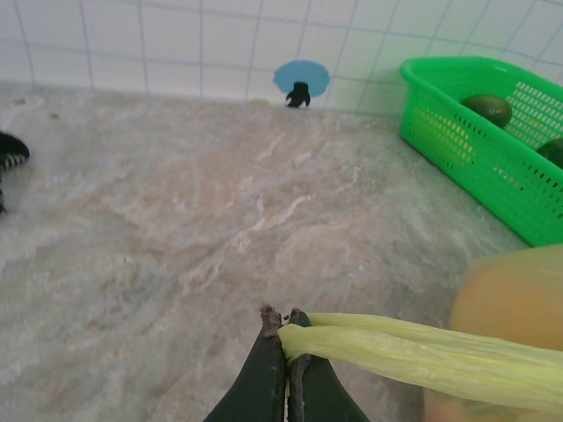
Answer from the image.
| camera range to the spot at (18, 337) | 0.228 m |
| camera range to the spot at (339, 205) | 0.383 m |
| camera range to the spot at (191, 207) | 0.341 m |
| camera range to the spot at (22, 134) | 0.376 m |
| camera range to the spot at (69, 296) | 0.254 m |
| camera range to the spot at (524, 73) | 0.540 m |
